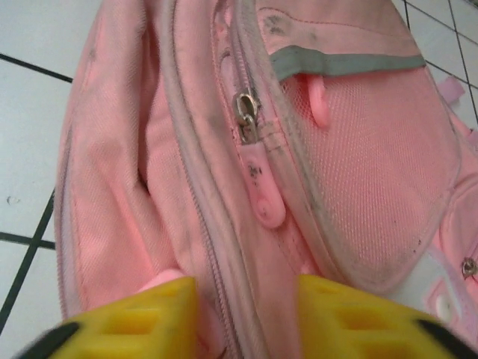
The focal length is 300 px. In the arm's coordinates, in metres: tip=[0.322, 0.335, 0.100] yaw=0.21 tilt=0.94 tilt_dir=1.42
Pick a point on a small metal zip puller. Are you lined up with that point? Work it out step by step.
Small metal zip puller: pixel (264, 194)
Going straight down, the gripper lands at: (245, 291)
Error right in the picture ≈ 0.005 m
Error up in the picture ≈ 0.031 m
Picture right, in the arm's axes = (cos(yaw), sin(yaw)) = (cos(0.21), sin(0.21)) = (0.978, 0.208)
Picture up, in the arm's axes = (-sin(yaw), cos(yaw)) = (-0.208, 0.978)
Move = error right × picture right + error up × picture up = 0.005 × (0.978, 0.208) + 0.031 × (-0.208, 0.978) = (-0.002, 0.031) m
New position = tip + move = (0.322, 0.335) + (-0.002, 0.031) = (0.320, 0.366) m
Length of the move = √((-0.002)² + 0.031²) = 0.031 m
Lined up (within 0.02 m)? 0.031 ≥ 0.02, so no
